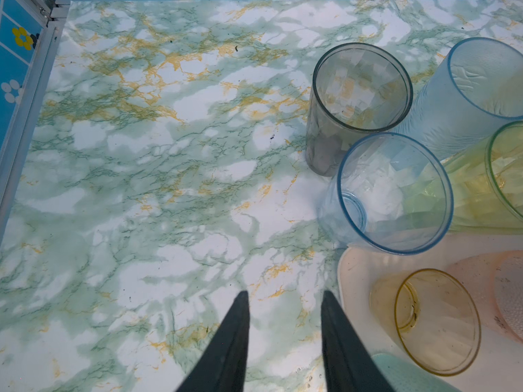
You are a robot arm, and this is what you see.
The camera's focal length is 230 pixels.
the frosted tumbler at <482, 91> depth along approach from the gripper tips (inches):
7.3
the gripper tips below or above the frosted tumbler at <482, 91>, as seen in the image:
below
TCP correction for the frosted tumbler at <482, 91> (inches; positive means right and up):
8.2, 1.9
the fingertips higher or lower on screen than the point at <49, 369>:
higher
